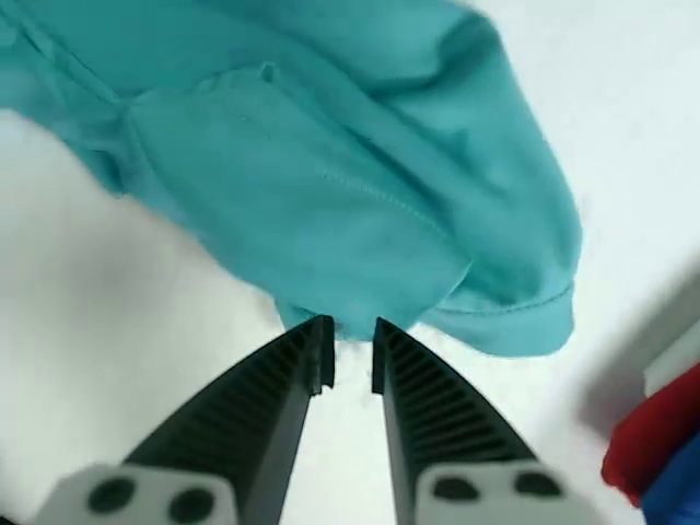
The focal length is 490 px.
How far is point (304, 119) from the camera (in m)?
0.204
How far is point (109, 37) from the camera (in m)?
0.200
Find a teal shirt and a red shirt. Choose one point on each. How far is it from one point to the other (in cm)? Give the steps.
Teal shirt: at (328, 165), depth ≈ 20.7 cm
Red shirt: at (646, 438), depth ≈ 21.7 cm
Gap across the image ≈ 18.2 cm
Depth gap = 21.7 - 20.7 = 1.0 cm
Total distance = √(gap across the image² + depth gap²) = √(18.2² + 1.0²) = 18.2 cm
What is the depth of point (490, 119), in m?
0.205
